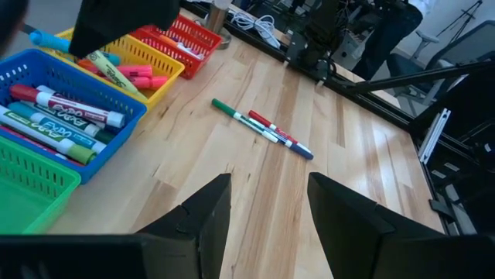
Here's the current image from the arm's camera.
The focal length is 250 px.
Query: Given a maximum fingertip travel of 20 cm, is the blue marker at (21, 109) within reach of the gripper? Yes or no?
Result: No.
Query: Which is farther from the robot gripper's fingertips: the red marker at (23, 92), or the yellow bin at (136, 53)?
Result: The yellow bin.
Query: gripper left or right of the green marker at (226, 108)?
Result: Right.
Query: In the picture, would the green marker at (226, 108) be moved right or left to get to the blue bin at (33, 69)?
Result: Left.
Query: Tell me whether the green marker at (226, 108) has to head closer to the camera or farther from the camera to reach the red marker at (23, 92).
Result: Closer.
